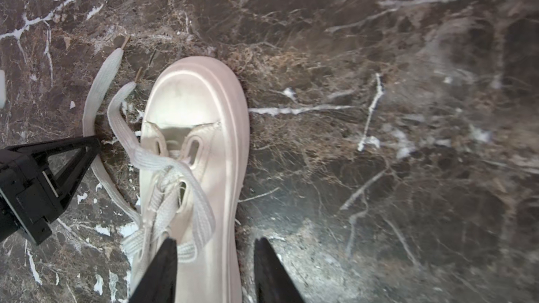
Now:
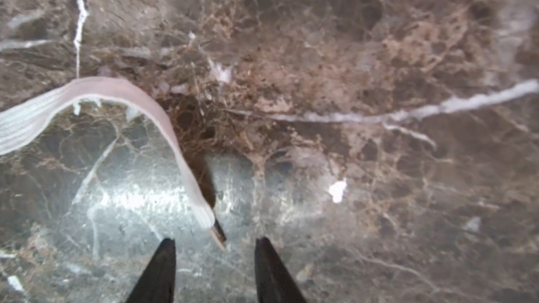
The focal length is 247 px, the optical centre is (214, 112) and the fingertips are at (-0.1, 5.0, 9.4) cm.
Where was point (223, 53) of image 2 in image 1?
[483, 122]
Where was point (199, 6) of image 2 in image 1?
[467, 93]
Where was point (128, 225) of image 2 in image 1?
[381, 233]
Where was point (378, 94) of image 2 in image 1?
out of view
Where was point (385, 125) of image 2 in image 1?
out of view
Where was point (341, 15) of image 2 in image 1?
out of view
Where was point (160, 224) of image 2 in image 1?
[410, 237]
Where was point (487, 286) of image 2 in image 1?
out of view
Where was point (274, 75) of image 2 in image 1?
[530, 140]
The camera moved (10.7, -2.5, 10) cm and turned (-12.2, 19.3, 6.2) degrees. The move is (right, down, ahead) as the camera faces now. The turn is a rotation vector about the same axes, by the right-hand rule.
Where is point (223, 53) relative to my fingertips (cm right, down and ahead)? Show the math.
Match in image 1: (483, 122)
Lens distortion: small
Corrected for the turn = (483, 122) rotated by (12.2, -19.3, -6.2) degrees = (347, 53)
Parallax in x = 347 - 223 = 124 px
Pixels from centre = 347 - 214 = 133 px
Depth = (focal length * move right - pixels from centre * move ahead) / parallax = (247 * 10.7 - 133 * 10) / 124 = (2642.9 - 1330) / 124 = 1312.9 / 124 = 10.6 cm
Right of the camera = (x - centre x) * depth / focal length = (223 - 214) * 10.6 / 247 = 0.4 cm
Down from the camera = (y - centre y) * depth / focal length = (53 - 112) * 10.6 / 247 = -2.5 cm
From the fingertips = (right, down, depth) - fingertips = (0.4, -2.5, 10.6) - (-0.1, 5.0, 9.4) = (0.5, -7.5, 1.2) cm
Between the fingers? no
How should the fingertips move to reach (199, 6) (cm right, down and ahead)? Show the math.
Match in image 1: (467, 93)
Lens distortion: small
Corrected for the turn = (467, 93) rotated by (12.2, -19.3, -6.2) degrees = (338, 30)
Parallax in x = 338 - 199 = 139 px
Pixels from centre = 338 - 214 = 124 px
Depth = (focal length * move right - pixels from centre * move ahead) / parallax = (247 * 10.7 - 124 * 10) / 139 = (2642.9 - 1240) / 139 = 1402.9 / 139 = 10.1 cm
Right of the camera ~ -0.6 cm
Down from the camera ~ -4.0 cm
From the fingertips = (right, down, depth) - fingertips = (-0.6, -4.0, 10.1) - (-0.1, 5.0, 9.4) = (-0.5, -9.0, 0.7) cm
Between the fingers? no
